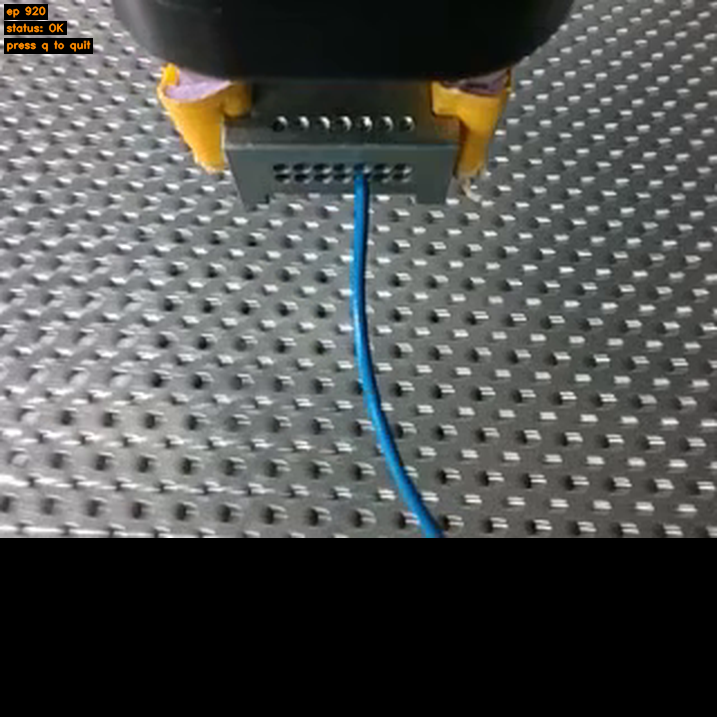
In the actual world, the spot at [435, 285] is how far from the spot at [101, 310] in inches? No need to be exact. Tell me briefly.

That's roughly 7 in.

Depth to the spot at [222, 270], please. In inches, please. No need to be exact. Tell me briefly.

I'd estimate 14 in.

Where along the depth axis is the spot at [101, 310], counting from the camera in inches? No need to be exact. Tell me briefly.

The depth is 14 in.

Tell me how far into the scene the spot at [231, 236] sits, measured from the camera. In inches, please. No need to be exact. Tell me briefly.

I'd estimate 15 in.

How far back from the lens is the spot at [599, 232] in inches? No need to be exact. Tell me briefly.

About 15 in.

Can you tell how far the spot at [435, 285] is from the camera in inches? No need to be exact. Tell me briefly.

It's roughly 15 in from the lens.

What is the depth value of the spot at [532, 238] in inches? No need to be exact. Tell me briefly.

It's roughly 15 in from the lens.

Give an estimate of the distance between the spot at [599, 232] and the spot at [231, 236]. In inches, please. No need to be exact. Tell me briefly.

I'd say 8 in.

